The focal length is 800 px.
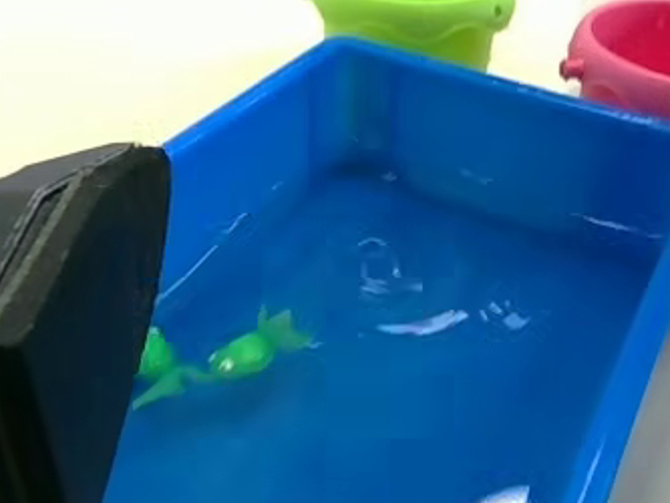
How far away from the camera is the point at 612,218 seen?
341 mm

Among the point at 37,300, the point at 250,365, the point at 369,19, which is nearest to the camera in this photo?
the point at 37,300

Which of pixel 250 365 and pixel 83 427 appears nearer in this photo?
pixel 83 427

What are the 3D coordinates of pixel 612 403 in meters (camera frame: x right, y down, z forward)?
(0.073, 0.040, 0.205)

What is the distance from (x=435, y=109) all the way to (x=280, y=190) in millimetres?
81

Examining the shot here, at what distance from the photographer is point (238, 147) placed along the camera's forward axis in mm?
328

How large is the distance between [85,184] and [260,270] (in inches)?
10.61

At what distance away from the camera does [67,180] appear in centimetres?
7.5

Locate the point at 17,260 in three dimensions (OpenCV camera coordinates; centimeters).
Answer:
(-2.6, 0.1, 6.5)

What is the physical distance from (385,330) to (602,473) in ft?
0.44

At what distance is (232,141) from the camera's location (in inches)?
12.64

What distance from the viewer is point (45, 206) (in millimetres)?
71

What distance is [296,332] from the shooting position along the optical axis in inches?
12.27

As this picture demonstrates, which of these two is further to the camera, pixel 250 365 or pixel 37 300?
pixel 250 365

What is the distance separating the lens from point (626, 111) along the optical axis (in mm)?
324

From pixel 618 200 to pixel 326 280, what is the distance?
0.13 meters

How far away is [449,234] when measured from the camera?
0.36 metres

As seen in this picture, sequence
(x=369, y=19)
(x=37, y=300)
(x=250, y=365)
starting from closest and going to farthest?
(x=37, y=300) < (x=250, y=365) < (x=369, y=19)

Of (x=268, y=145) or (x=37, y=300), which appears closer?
(x=37, y=300)

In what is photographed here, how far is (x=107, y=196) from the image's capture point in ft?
0.24

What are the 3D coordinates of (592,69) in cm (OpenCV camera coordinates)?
(11.6, -8.2, 34.5)

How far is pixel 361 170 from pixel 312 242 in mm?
56

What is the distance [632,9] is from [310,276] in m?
0.21
